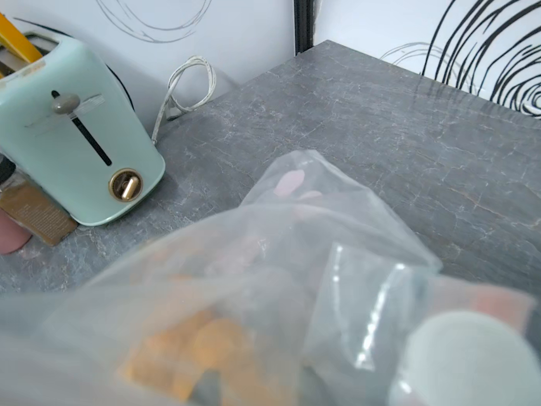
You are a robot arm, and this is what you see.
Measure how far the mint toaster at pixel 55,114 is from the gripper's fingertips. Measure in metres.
About 0.279 metres.
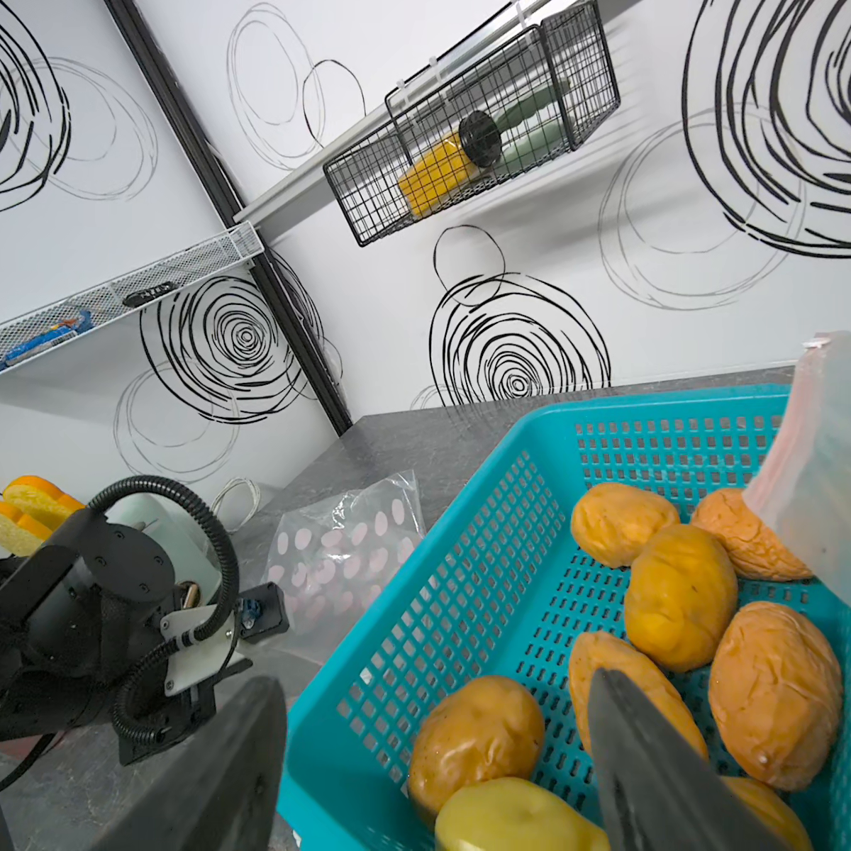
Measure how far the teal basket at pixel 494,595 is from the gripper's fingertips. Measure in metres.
About 0.292 metres.
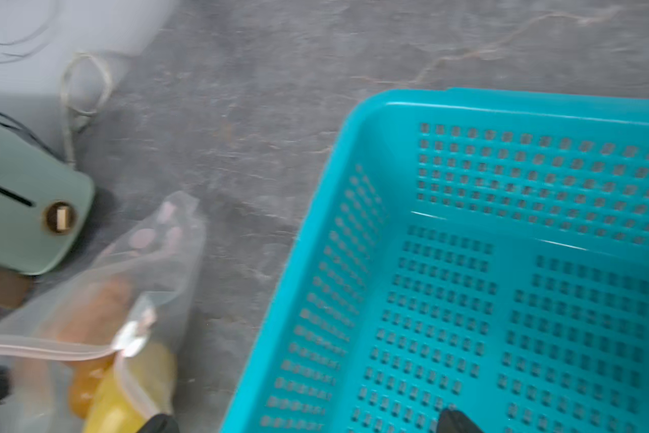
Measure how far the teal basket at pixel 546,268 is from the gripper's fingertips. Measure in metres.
About 0.248 metres.
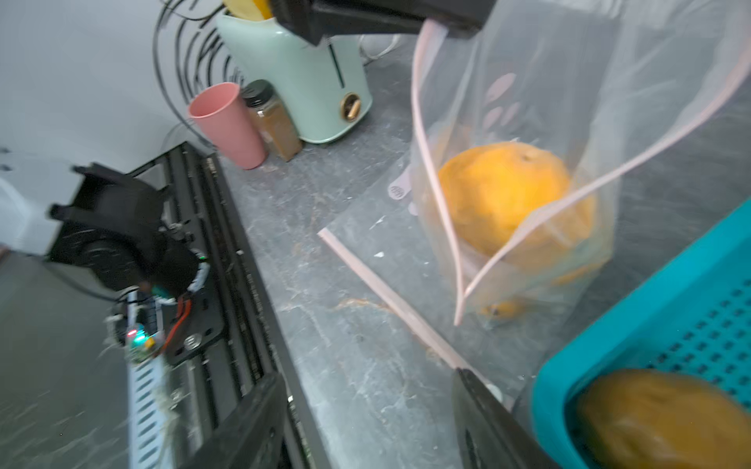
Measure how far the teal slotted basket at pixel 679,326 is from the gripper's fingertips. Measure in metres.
About 0.286 metres.
